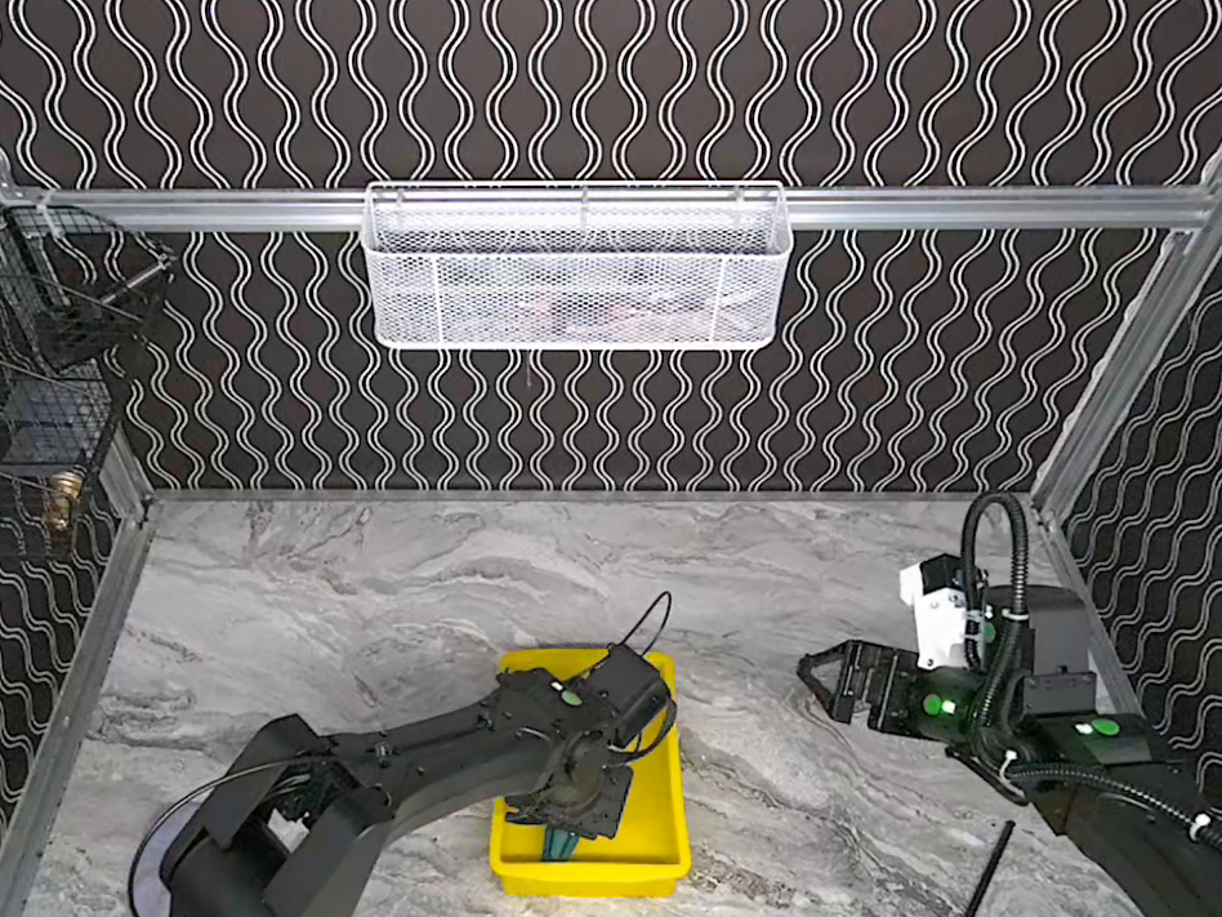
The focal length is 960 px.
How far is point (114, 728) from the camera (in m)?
1.023
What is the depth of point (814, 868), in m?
0.926
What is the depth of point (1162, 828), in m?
0.530
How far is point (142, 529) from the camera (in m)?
1.231
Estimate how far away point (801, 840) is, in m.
0.941
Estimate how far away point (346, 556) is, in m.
1.170
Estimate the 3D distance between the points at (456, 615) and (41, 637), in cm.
45.7
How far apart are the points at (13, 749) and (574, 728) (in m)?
0.675
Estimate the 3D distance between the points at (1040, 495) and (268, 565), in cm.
99.1
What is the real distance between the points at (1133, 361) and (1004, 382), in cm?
13.0
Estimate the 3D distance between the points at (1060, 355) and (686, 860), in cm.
73.3
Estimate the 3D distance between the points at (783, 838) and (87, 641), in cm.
82.9
